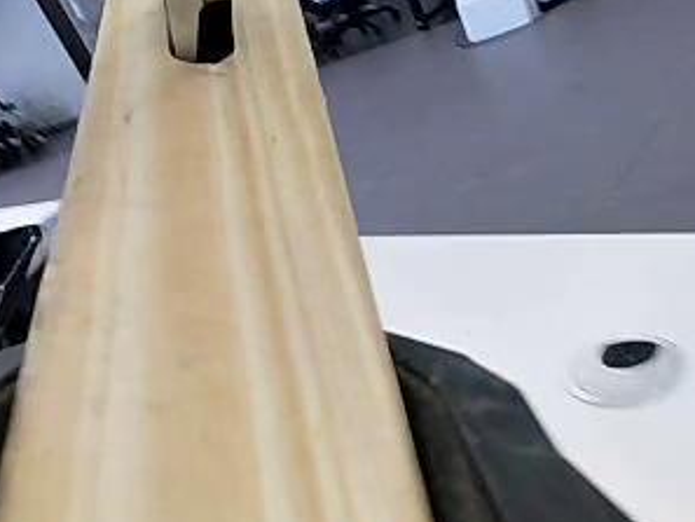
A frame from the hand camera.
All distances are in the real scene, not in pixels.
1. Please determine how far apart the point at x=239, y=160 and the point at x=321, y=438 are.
It's about 41 millimetres.
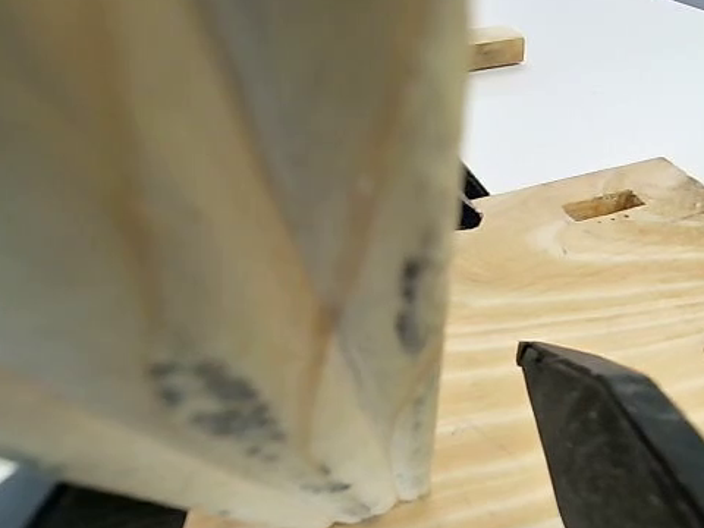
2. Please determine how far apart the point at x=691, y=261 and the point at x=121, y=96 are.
It's about 196 millimetres.
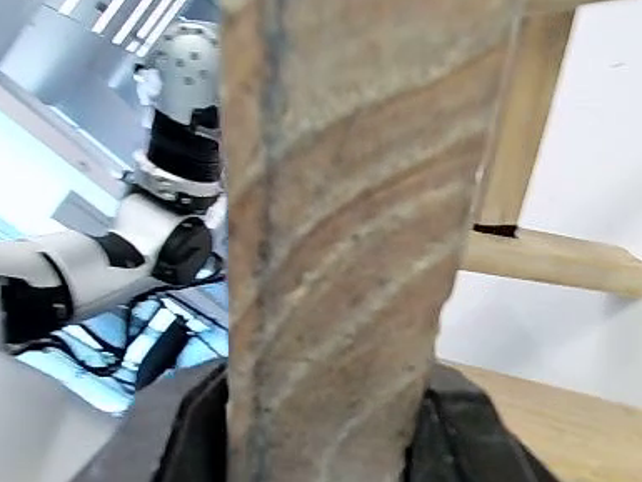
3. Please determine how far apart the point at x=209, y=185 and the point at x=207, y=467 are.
It's about 345 millimetres.
